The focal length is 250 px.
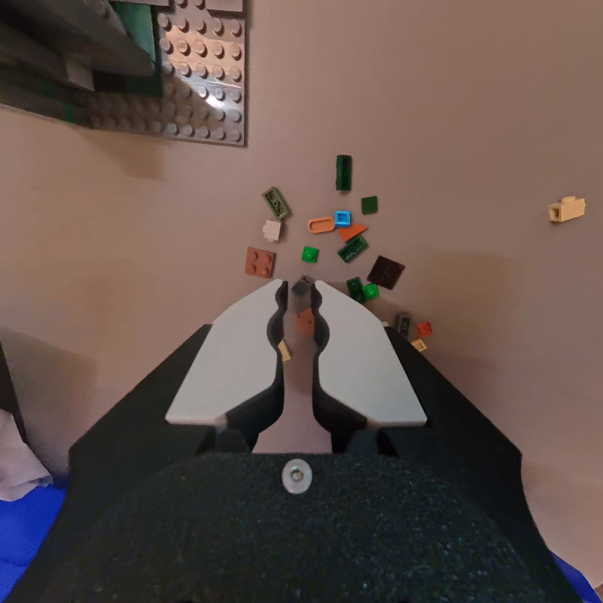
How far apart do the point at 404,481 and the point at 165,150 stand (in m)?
0.172

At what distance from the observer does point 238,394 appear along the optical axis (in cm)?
6.8

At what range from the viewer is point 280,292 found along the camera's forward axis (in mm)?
119

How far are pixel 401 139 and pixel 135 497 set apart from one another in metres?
0.161

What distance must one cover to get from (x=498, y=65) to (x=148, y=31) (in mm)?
155

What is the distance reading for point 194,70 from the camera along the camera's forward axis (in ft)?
0.389

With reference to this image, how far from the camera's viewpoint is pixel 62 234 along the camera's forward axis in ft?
0.521

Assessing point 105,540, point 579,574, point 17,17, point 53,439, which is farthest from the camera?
point 53,439

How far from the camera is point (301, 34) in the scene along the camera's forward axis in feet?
0.372

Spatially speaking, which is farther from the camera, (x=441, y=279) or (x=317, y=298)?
(x=441, y=279)

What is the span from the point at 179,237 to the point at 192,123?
0.198 feet

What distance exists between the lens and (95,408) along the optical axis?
214 mm

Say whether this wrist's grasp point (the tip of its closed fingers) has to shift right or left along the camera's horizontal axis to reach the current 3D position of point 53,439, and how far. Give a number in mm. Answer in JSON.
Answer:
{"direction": "left", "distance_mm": 228}

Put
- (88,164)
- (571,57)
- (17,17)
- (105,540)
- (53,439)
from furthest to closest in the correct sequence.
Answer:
(53,439) > (88,164) > (571,57) > (17,17) > (105,540)

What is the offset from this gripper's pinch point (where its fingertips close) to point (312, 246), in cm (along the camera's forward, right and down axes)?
(0.5, 0.8, -2.3)

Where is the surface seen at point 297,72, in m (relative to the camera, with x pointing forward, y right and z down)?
(0.119, -0.002, -0.108)

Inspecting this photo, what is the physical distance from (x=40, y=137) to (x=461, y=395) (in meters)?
0.231

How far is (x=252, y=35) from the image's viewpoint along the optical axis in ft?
0.377

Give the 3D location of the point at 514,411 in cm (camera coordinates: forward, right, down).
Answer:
(17.9, 15.0, 7.8)

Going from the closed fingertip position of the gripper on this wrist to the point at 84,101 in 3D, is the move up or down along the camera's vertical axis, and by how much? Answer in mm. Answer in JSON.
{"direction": "up", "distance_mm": 91}

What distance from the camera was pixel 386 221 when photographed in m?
0.140

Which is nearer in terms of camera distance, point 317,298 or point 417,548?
point 417,548

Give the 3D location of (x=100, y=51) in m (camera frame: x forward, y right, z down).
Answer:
(0.098, -0.078, -0.097)

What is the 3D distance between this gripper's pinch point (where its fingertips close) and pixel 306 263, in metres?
0.017

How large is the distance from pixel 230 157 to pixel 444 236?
12.4 cm

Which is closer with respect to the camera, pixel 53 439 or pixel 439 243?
pixel 439 243

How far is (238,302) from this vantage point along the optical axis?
106 millimetres
